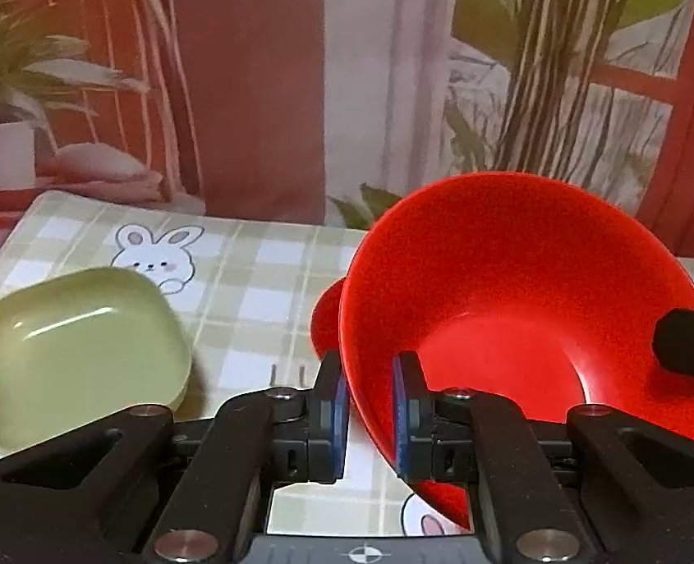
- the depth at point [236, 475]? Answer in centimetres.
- 8cm
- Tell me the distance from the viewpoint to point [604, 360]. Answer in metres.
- 0.19m
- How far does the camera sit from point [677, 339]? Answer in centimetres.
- 16cm
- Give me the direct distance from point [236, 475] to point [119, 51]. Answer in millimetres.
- 414mm
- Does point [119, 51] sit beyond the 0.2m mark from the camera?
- Yes
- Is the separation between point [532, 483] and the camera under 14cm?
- Yes
